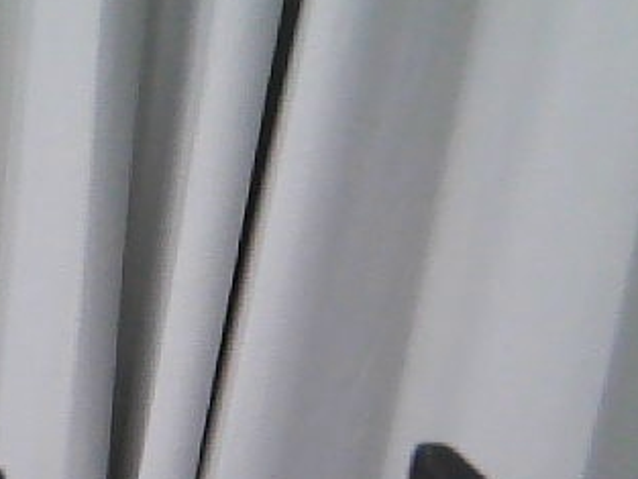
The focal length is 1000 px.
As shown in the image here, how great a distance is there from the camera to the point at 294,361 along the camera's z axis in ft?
2.08

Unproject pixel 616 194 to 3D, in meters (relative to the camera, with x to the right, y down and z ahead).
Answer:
(0.173, -0.026, 0.620)

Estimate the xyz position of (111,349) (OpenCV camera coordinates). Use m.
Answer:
(-0.133, 0.070, 0.631)

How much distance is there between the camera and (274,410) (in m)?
0.64

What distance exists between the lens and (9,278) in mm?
626

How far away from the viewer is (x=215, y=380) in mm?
641

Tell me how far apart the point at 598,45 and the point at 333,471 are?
0.32 metres

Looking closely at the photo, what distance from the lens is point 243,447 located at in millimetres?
634

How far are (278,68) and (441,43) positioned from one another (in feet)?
0.34

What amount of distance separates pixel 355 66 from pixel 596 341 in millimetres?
220

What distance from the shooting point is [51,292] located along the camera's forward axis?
61.2 cm

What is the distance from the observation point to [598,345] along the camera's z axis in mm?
631

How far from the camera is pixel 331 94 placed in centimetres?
60.4

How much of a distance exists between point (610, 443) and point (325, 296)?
20.1 centimetres

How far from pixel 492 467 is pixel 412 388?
0.231 ft

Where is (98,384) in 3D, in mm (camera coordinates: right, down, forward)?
(-140, 93, 629)

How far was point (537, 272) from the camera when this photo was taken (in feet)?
2.11

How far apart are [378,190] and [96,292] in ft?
0.62
